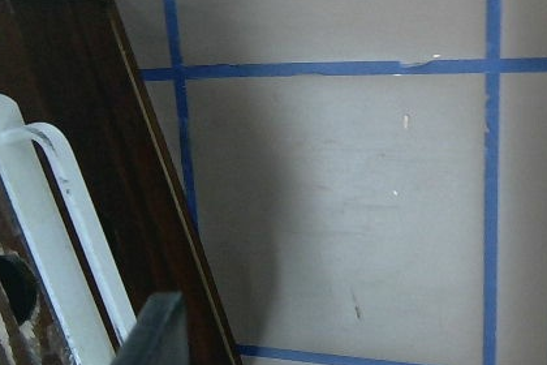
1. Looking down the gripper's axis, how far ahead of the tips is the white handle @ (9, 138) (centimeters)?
The approach depth from the fingertips to the white handle is about 17.1 centimeters.
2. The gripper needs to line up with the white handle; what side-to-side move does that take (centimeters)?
Relative to the jaws, the side-to-side position of the white handle is 18.4 centimeters left.
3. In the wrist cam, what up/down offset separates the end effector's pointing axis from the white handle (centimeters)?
For the arm to point straight at the white handle, its up/down shift in the gripper's own frame is 1.3 centimeters up.
